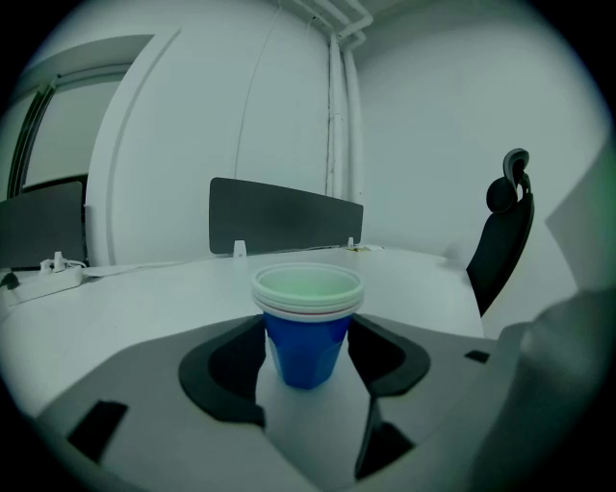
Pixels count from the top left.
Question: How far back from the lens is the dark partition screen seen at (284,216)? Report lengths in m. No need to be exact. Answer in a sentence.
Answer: Its depth is about 0.53 m.

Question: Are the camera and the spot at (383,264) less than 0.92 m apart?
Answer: yes

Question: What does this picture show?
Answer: A wide-angle view from a gripper shows its jaws around a stack of blue cups with pale rims on a white table, with dark partition screens, a power strip, a black chair and white walls with pipes behind.

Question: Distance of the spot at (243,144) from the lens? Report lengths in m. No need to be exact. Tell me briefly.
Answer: Roughly 0.49 m from the viewpoint.

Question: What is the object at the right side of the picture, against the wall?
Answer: It is a black office chair with a headrest.

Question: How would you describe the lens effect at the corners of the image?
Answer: Fisheye distortion with dark corners

